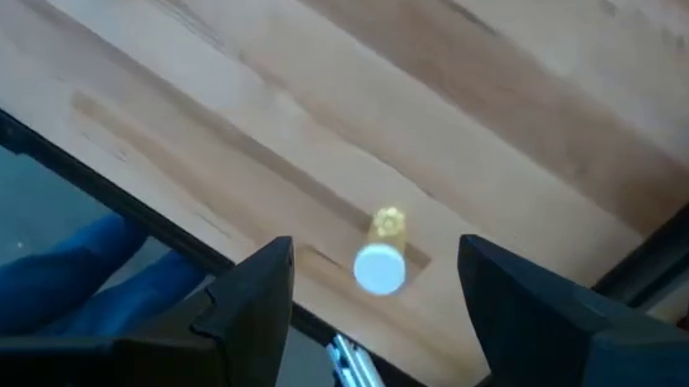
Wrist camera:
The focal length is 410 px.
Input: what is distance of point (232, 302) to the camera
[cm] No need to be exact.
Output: 7 centimetres
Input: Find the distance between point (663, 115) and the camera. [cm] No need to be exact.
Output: 22 centimetres
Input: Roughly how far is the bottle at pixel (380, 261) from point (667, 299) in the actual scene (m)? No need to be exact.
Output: 0.18 metres
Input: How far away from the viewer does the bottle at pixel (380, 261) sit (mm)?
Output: 216 millimetres
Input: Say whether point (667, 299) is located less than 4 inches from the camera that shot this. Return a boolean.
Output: false
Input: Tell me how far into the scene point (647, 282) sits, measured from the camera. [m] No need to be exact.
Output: 0.24 metres
